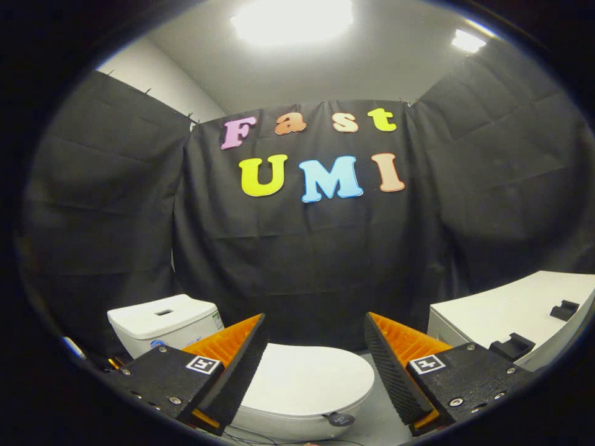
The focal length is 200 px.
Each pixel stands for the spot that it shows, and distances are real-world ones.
**Question:** Quick check: how far is the point at column 313, row 331 from the point at column 380, row 100?
**Answer:** 1922 mm

**Question:** How far from the camera would you say the point at column 326, row 197 is?
**Answer:** 1131 mm

**Question:** Which is closest to the camera between the point at column 444, row 241 and the point at column 227, row 215?
**Answer:** the point at column 444, row 241

